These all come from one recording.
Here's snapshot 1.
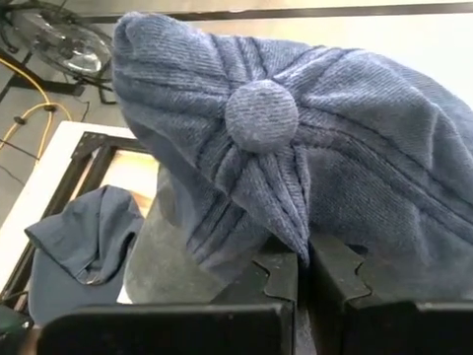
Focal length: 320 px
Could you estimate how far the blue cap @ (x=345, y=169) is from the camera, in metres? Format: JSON {"value_m": 0.094}
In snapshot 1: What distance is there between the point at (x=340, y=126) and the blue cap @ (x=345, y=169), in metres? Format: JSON {"value_m": 0.013}
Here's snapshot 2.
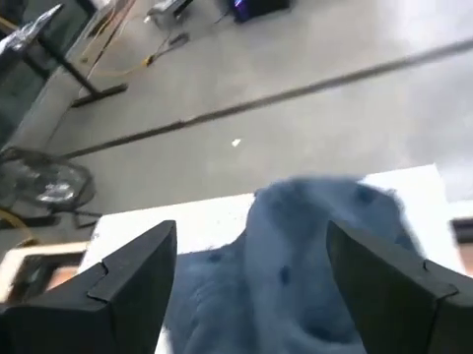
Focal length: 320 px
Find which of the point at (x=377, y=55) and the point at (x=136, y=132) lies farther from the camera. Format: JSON {"value": "point at (x=136, y=132)"}
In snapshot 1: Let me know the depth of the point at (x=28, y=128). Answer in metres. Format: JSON {"value_m": 2.243}
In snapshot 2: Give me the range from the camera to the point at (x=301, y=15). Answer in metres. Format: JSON {"value_m": 2.259}
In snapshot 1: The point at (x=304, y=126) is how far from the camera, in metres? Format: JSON {"value_m": 0.092}
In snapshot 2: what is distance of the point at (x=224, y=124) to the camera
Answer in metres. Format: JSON {"value_m": 1.940}
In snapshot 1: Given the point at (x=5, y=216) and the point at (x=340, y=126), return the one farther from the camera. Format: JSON {"value": "point at (x=5, y=216)"}
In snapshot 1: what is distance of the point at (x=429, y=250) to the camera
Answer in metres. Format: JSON {"value_m": 0.093}
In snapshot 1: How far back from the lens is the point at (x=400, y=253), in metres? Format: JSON {"value_m": 0.094}
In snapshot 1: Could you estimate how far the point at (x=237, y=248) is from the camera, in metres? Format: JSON {"value_m": 0.104}
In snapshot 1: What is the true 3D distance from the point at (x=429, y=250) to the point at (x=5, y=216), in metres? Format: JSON {"value_m": 2.327}
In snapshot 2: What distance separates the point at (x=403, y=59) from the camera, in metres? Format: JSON {"value_m": 1.595}
